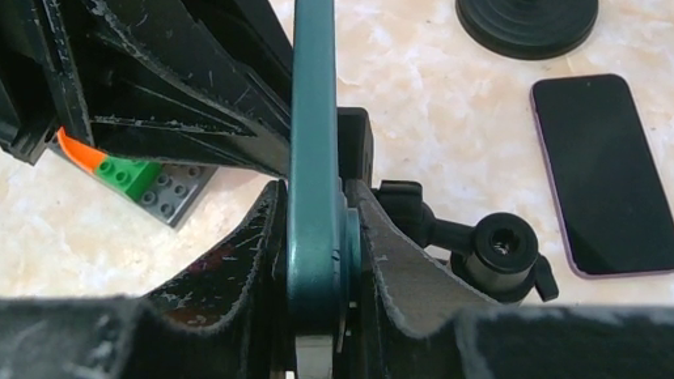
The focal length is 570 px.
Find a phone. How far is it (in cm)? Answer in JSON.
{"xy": [609, 194], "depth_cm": 37.8}
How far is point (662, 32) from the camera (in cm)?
44.7
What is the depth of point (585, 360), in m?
0.031
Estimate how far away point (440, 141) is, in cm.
41.7
